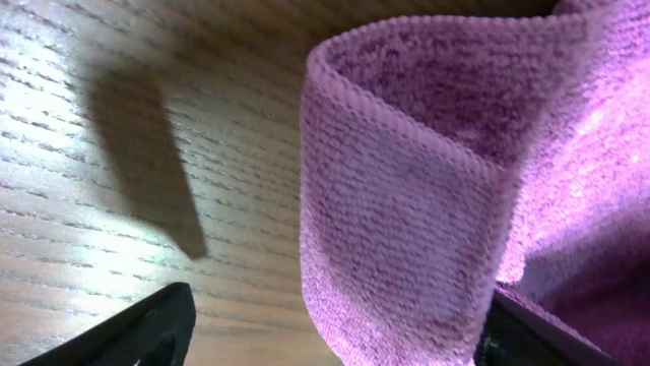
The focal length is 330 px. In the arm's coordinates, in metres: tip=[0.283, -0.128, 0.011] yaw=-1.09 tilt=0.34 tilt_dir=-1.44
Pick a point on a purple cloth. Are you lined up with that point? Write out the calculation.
Purple cloth: pixel (477, 115)
Going straight down, the gripper lands at: (324, 300)
Error right in the picture ~ 0.047 m
Error up in the picture ~ 0.047 m
Picture right, in the arm's axes = (cos(yaw), sin(yaw)) = (cos(-1.09), sin(-1.09)) = (0.462, -0.887)
Picture up, in the arm's axes = (-sin(yaw), cos(yaw)) = (0.887, 0.462)
Move = error right * picture right + error up * picture up = 0.047 * (0.462, -0.887) + 0.047 * (0.887, 0.462) = (0.063, -0.020) m
Target = tip + move = (0.283, -0.128) + (0.063, -0.020) = (0.346, -0.148) m
Distance to move = sqrt(0.063**2 + (-0.020)**2) = 0.066 m
Lined up (within 0.02 m)? 0.066 >= 0.02, so no
